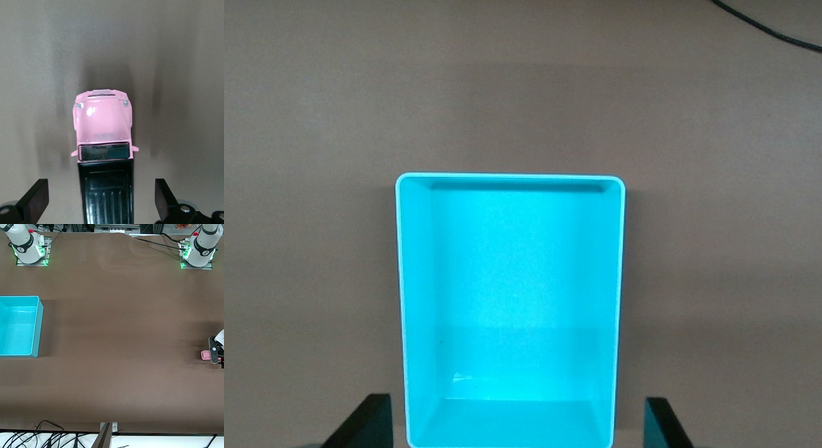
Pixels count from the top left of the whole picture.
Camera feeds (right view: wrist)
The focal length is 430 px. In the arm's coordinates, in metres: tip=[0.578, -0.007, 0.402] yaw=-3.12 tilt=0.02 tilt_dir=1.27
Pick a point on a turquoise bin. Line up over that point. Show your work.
Turquoise bin: pixel (508, 314)
Where the gripper would land: (540, 252)
Error right in the picture ≈ -0.044 m
Error up in the picture ≈ -0.082 m
Picture right, in the arm's axes = (cos(yaw), sin(yaw)) = (cos(-3.12), sin(-3.12)) = (-1.000, -0.022)
Picture up, in the arm's axes = (-sin(yaw), cos(yaw)) = (0.022, -1.000)
Move = error right × picture right + error up × picture up = -0.044 × (-1.000, -0.022) + (-0.082) × (0.022, -1.000) = (0.042, 0.083) m
Goal = tip + move = (0.578, -0.007) + (0.042, 0.083) = (0.620, 0.076) m
Distance to move = √(0.042² + 0.083²) = 0.093 m
Already lined up (within 0.02 m)? 0.093 ≥ 0.02, so no
